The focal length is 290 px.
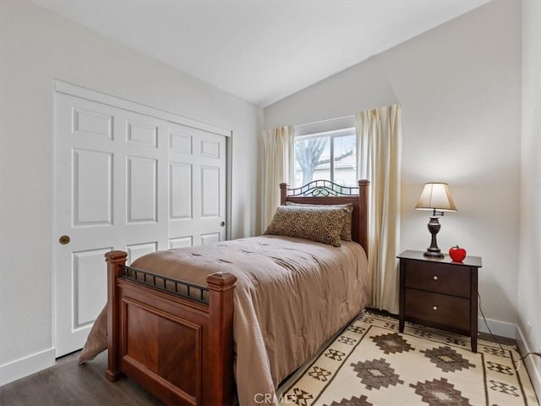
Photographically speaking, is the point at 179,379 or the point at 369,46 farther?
the point at 369,46

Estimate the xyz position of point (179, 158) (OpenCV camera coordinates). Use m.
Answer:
(-0.98, -0.48, 3.09)

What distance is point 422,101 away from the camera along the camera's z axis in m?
2.89

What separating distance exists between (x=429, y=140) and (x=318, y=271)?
1.84 m

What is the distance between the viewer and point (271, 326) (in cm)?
157

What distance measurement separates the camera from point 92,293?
2.38 metres

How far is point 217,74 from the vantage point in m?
3.17

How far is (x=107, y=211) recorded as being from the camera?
2465mm

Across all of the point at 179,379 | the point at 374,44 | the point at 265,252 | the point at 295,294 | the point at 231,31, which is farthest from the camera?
the point at 374,44

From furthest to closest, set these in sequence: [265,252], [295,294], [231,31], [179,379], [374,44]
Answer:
[374,44] > [231,31] > [265,252] > [295,294] > [179,379]

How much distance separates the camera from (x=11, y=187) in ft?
6.25

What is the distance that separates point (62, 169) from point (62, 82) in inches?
25.5

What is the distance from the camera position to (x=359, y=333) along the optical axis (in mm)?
2523

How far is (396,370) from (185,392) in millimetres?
1399

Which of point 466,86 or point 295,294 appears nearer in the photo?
point 295,294

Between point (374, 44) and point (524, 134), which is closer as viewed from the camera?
point (524, 134)

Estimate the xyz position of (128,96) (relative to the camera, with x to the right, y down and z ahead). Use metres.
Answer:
(-1.26, -0.95, 2.57)

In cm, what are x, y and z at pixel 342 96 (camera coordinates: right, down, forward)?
(86, -126, 342)

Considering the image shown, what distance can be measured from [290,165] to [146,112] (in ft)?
6.03

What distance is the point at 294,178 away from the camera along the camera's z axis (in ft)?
12.5

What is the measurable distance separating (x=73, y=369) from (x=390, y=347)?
2334 millimetres

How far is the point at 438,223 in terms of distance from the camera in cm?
256

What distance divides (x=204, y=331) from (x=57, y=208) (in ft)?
5.26
